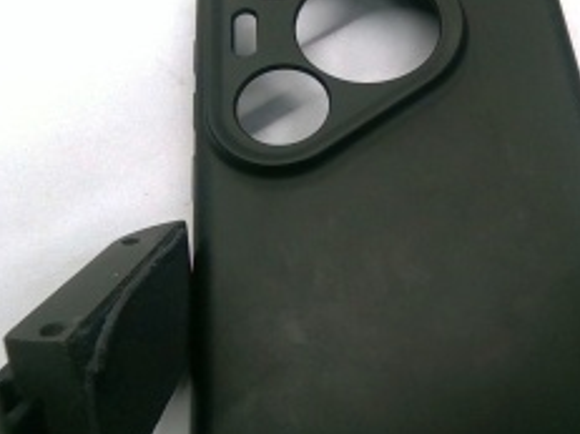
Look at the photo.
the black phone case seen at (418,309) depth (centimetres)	8
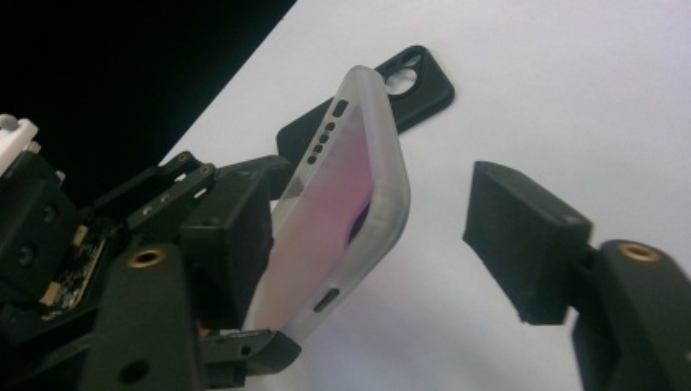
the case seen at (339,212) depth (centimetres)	13
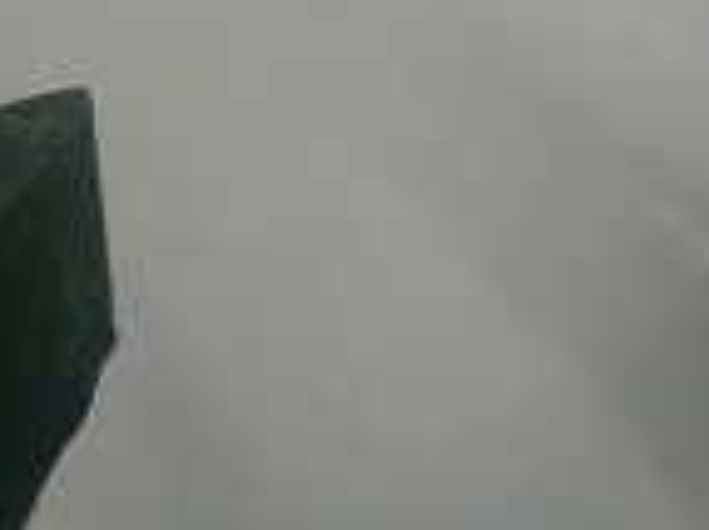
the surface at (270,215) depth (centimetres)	17
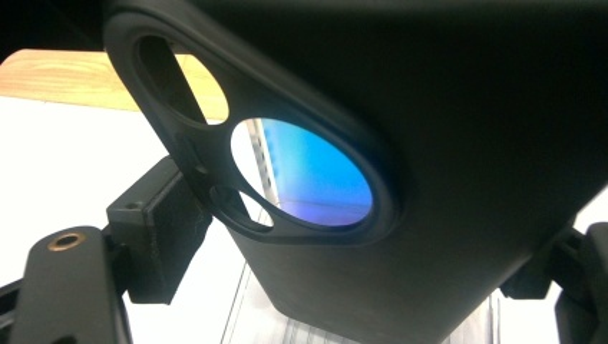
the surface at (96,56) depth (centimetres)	42
